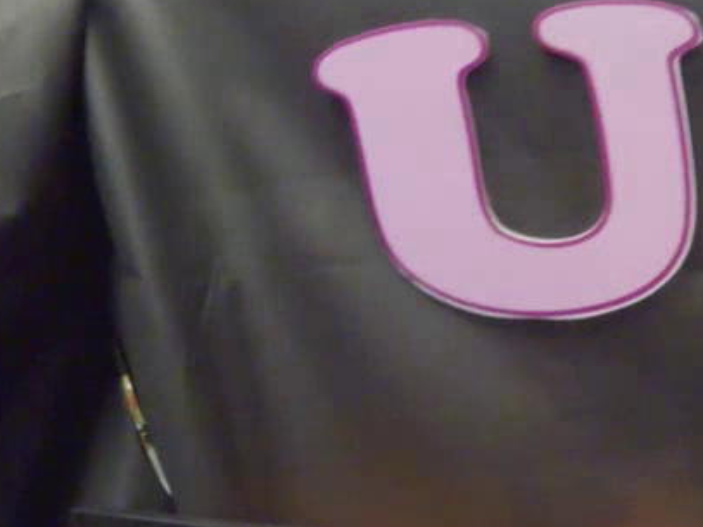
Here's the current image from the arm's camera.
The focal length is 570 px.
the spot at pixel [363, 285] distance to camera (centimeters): 50.2
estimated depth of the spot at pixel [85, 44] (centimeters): 48.3
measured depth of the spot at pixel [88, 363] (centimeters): 50.5
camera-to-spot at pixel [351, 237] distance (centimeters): 49.9
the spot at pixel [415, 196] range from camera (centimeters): 46.8
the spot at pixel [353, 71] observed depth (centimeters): 46.0
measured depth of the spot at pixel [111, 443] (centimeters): 51.5
